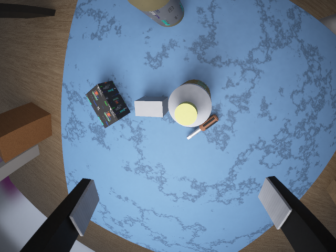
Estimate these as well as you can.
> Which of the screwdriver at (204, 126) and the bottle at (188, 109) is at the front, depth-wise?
the bottle
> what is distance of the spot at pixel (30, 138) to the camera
~1265 mm
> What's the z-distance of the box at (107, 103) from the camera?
~332 mm
